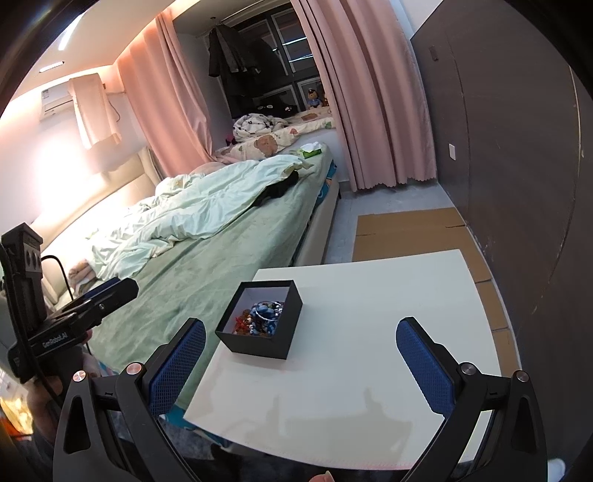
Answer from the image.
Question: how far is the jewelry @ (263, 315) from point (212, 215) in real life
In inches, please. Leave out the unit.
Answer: 25.7

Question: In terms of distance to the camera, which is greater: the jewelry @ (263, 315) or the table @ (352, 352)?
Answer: jewelry

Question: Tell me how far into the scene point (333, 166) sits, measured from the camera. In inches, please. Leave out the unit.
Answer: 61.8

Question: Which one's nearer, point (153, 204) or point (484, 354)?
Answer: point (484, 354)

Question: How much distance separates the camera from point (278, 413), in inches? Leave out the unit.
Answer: 9.6

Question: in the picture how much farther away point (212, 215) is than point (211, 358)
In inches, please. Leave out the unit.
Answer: 20.2

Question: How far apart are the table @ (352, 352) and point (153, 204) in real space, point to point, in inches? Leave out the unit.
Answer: 61.8

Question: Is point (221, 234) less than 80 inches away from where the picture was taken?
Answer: Yes

